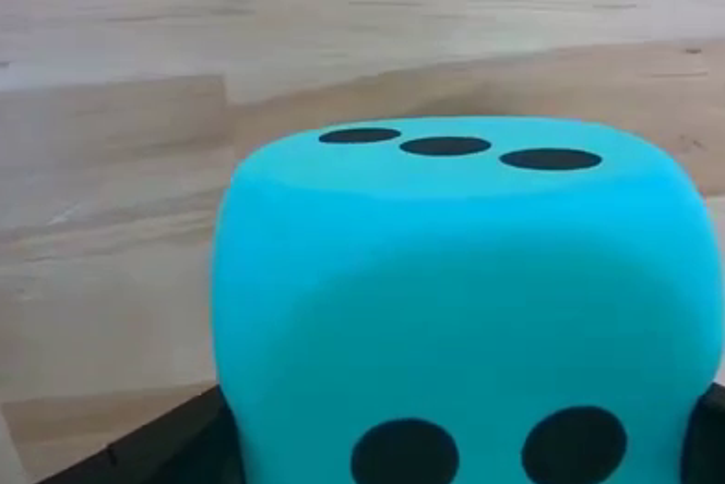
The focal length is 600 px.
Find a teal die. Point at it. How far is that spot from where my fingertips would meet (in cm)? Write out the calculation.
Where the fingertips would meet: pixel (468, 394), depth ≈ 11.0 cm
Teal die: pixel (462, 359), depth ≈ 8.0 cm
Ahead = object depth - fingertip depth = 8.0 - 11.0 = -3.0 cm
Right of the fingertips ≈ -0.4 cm
Down from the fingertips ≈ -1.0 cm
Total distance = sqrt(ahead^2 + right^2 + down^2) = sqrt((-3.0)^2 + (-0.4)^2 + (-1.0)^2) = 3.2 cm
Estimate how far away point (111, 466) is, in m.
0.069
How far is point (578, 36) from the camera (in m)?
0.150
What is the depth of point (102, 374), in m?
0.175
